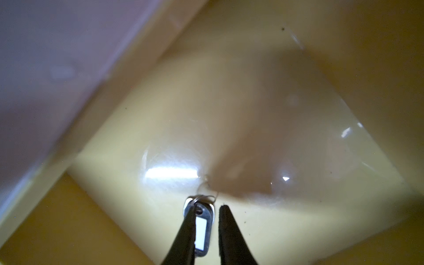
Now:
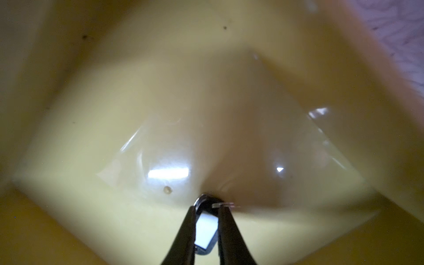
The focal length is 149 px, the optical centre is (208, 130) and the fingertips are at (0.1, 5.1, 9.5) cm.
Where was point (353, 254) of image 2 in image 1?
[388, 252]
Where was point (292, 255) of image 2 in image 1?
[321, 249]
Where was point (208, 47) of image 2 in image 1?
[266, 45]
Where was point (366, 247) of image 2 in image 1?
[403, 246]
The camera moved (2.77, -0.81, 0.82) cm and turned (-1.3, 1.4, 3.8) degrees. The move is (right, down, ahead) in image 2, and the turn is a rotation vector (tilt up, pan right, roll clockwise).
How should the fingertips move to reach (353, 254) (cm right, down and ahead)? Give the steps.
Match in image 1: (388, 252)
Lens distortion: small
With the camera's turn undone = (388, 252) rotated by (1.3, -1.4, -3.8) degrees = (384, 232)
Disparity in x = 384 - 353 = 31 px
Pixels from centre = 384 - 208 = 176 px
Depth = (focal length × move right - pixels from centre × move ahead) / disparity = (149 × 2.77 - 176 × 0.82) / 31 = (412.73 - 144.32) / 31 = 268.41 / 31 = 8.7 cm
Right of the camera ≈ 8.4 cm
Down from the camera ≈ 6.8 cm
From the fingertips = (right, down, depth) - fingertips = (8.4, 6.8, 8.7) - (0.1, 5.1, 9.5) = (8.3, 1.7, -0.8) cm
If I closed now, would that point be between the fingertips? no
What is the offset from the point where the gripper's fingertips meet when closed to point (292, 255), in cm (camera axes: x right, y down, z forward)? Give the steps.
Match in image 1: (321, 249)
Lens distortion: small
With the camera's turn undone = (321, 249) rotated by (1.3, -1.4, -3.8) degrees = (321, 234)
Disparity in x = 321 - 292 = 29 px
Pixels from centre = 321 - 208 = 113 px
Depth = (focal length × move right - pixels from centre × move ahead) / disparity = (149 × 2.77 - 113 × 0.82) / 29 = (412.73 - 92.66) / 29 = 320.07 / 29 = 11.0 cm
Right of the camera ≈ 6.2 cm
Down from the camera ≈ 8.6 cm
From the fingertips = (right, down, depth) - fingertips = (6.2, 8.6, 11.0) - (0.1, 5.1, 9.5) = (6.1, 3.5, 1.5) cm
If I closed now, would that point be between the fingertips? no
